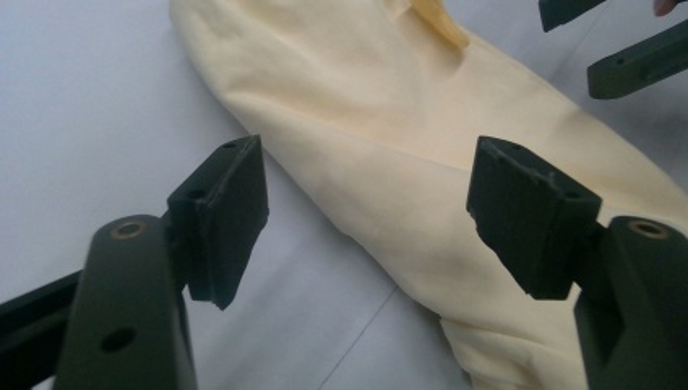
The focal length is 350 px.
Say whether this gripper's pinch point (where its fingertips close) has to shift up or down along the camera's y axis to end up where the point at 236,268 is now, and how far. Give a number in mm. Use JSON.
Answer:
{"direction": "down", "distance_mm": 23}

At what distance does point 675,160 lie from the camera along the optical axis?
240 millimetres

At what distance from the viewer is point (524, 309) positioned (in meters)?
0.141

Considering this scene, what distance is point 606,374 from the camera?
6.0 cm

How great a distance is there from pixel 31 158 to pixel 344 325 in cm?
15.9

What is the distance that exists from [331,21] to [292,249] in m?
0.115

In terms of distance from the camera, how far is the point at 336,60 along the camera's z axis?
179mm

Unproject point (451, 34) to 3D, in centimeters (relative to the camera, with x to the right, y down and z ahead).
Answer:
(6.0, -9.0, 19.7)

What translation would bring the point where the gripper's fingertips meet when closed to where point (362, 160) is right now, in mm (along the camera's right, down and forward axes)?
(3, -10, 37)

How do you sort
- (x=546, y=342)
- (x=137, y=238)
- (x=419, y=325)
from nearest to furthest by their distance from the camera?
(x=137, y=238), (x=546, y=342), (x=419, y=325)

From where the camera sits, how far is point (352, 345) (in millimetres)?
148

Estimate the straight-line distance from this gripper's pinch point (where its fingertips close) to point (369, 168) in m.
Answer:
0.037

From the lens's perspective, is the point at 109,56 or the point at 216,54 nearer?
the point at 216,54

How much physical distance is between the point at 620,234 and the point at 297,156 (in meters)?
0.117

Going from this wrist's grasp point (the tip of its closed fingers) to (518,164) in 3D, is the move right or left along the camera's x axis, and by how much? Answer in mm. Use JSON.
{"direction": "right", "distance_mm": 38}

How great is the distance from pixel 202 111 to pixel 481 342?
0.571 feet

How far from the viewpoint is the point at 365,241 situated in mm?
156

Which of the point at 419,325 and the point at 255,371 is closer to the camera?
the point at 255,371

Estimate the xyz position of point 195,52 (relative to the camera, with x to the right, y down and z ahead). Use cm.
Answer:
(-7.2, -6.9, 17.0)

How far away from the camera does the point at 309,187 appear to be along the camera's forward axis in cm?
16.1

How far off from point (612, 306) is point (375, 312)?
102mm

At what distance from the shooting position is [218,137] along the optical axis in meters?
0.181

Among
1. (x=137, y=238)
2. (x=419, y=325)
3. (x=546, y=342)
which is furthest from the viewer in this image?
(x=419, y=325)

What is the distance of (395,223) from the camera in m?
0.146

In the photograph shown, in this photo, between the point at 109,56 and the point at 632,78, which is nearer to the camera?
the point at 632,78

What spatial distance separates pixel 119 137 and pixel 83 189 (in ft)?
0.100

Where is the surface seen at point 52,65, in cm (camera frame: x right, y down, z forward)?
(-15.2, -6.8, 18.2)
